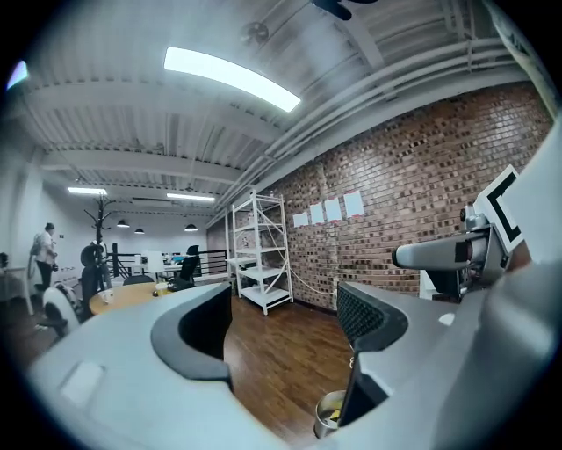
<question>Which is farther away in this picture, the spot at (x=210, y=156) or the spot at (x=234, y=333)? Answer in a sentence.</question>
<answer>The spot at (x=210, y=156) is the more distant one.</answer>
<question>Which is farther away in this picture, the spot at (x=254, y=130) or the spot at (x=220, y=248)? Answer in a sentence.</question>
<answer>The spot at (x=220, y=248) is the more distant one.</answer>
<question>Which is farther away in this picture, the spot at (x=346, y=126) or the spot at (x=224, y=153)? Answer in a sentence.</question>
<answer>The spot at (x=224, y=153) is the more distant one.</answer>
<question>How far off is the spot at (x=220, y=248) from the spot at (x=254, y=130)? Roughly is fine. Answer in a sentence.</question>
<answer>I get 15 feet.</answer>
<question>What distance separates the spot at (x=323, y=241) from the camera? Roughly is fine. Answer in a sentence.</question>
<answer>It's roughly 6 feet from the lens.</answer>
<question>Find the distance between the spot at (x=224, y=153) and the spot at (x=323, y=241). Roughly is fine. Tell me briefly.</question>
<answer>Roughly 8 feet in a straight line.</answer>
<question>Distance between the spot at (x=234, y=333) and the spot at (x=346, y=126) please
Roughly is fine. Tell me briefly.</question>
<answer>10 feet or so.</answer>
